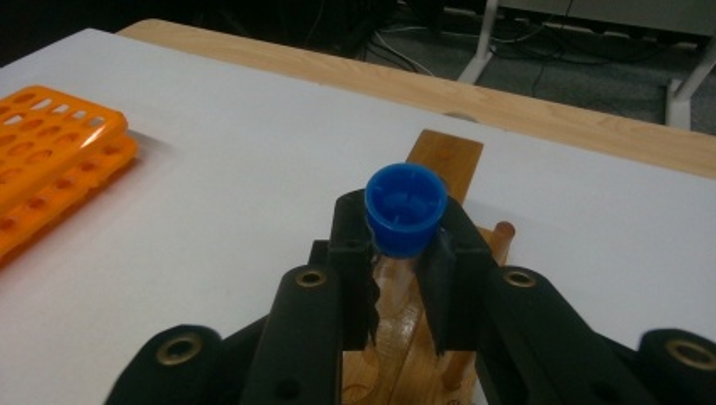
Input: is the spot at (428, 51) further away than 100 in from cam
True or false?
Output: false
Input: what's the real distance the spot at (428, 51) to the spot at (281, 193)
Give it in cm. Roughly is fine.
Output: 165 cm
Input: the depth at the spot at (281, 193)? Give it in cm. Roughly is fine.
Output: 30 cm
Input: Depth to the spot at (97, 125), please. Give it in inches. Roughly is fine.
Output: 11 in
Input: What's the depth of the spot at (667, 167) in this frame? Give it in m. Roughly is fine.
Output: 0.32 m
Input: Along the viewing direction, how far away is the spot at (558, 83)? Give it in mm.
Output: 1507 mm
